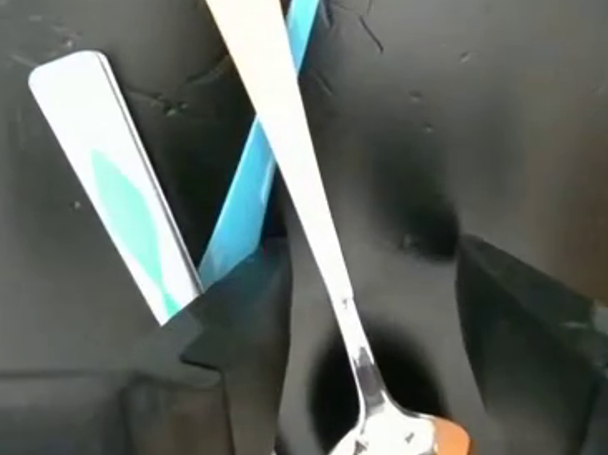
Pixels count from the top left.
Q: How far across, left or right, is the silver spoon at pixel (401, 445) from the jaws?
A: Right: 0.8 cm
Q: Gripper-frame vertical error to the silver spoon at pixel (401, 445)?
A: Down: 3.8 cm
